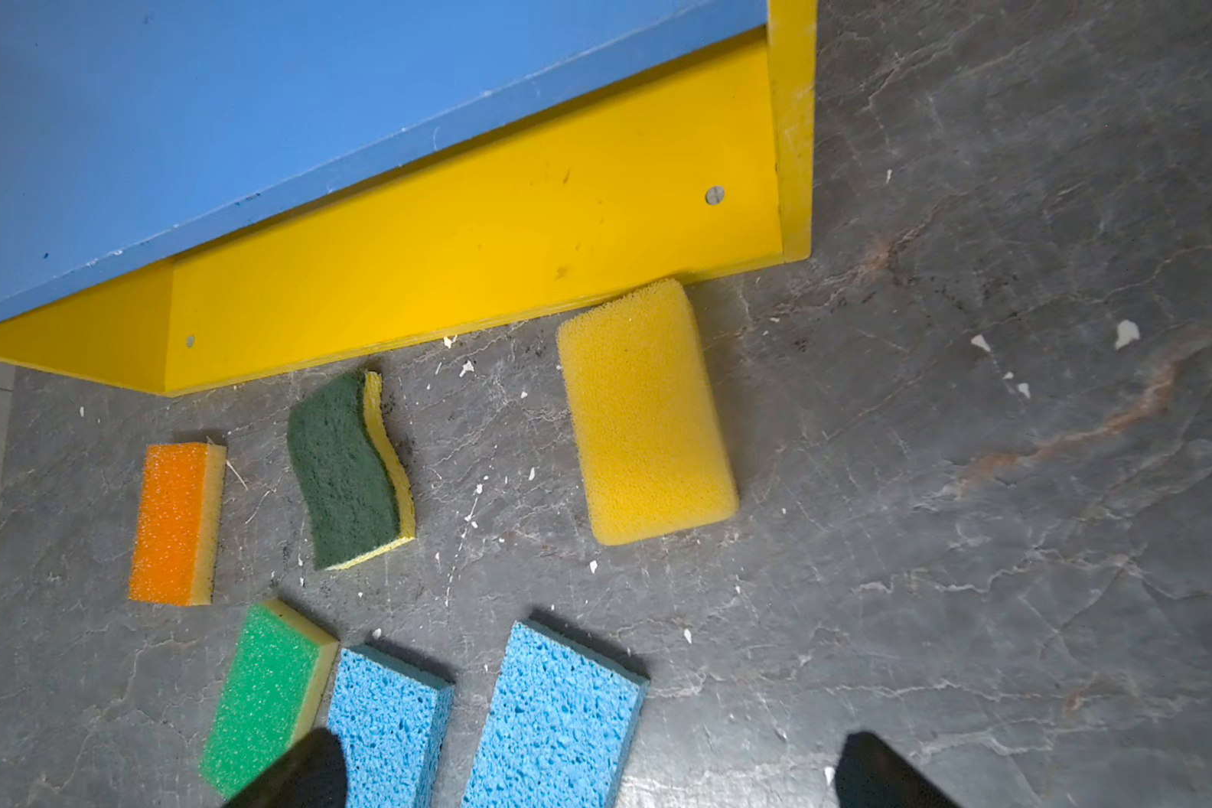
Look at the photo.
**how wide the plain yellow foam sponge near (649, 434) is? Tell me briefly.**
About 7.0 cm, judging by the image.

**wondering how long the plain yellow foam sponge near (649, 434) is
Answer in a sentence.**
It measures roughly 11.2 cm.

